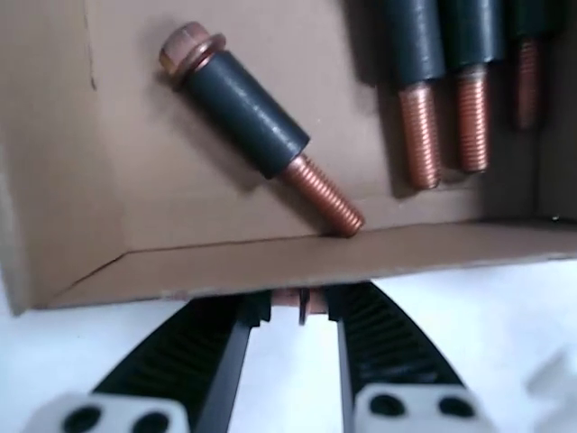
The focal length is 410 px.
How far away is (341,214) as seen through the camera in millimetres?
126

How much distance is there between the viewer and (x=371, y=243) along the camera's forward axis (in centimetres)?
12.1

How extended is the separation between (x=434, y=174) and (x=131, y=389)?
0.101m

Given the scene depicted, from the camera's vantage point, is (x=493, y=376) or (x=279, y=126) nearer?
(x=279, y=126)

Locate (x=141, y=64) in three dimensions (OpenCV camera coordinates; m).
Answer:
(-0.046, -0.048, 0.128)

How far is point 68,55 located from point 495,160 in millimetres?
133

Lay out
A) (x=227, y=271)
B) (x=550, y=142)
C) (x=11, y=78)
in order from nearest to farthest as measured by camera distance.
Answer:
(x=11, y=78), (x=227, y=271), (x=550, y=142)

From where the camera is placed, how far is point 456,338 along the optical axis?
0.145 m

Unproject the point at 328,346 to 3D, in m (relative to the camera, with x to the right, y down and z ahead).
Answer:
(0.014, 0.046, 0.143)

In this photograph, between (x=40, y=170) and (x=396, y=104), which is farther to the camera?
(x=396, y=104)

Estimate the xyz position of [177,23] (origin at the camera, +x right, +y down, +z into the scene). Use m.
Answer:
(-0.035, -0.060, 0.128)

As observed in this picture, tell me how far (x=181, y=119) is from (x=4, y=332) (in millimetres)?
93

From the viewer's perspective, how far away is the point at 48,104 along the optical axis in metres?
0.096

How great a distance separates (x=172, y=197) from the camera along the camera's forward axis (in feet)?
0.436

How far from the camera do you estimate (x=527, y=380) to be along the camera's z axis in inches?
5.83

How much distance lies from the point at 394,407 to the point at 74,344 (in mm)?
111

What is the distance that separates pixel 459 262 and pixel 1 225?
97 mm

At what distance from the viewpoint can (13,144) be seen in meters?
0.082

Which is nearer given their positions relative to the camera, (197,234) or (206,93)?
(206,93)

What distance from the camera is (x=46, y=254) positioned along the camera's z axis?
89 mm

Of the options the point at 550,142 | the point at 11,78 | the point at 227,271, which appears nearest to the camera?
the point at 11,78

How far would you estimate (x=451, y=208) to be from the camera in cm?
13.8

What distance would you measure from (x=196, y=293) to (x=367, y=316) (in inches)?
1.78
